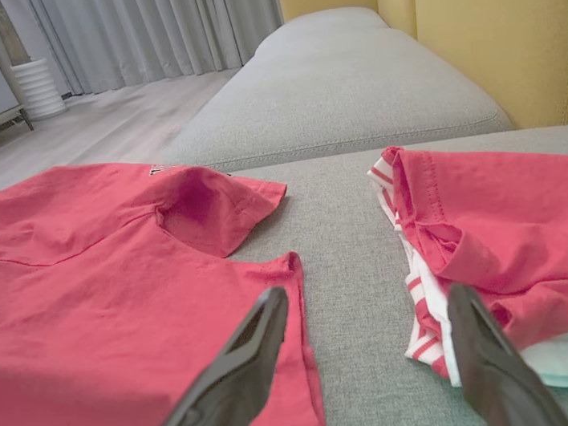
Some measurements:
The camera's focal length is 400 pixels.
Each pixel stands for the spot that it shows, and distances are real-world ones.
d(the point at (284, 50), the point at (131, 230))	106.8 centimeters
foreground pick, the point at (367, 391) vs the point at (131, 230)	The point at (367, 391)
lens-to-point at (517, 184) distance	19.9 centimeters
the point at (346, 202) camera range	29.6 centimeters
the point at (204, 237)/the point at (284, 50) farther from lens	The point at (284, 50)
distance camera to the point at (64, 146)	235.8 centimeters
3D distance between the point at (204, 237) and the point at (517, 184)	18.9 centimeters
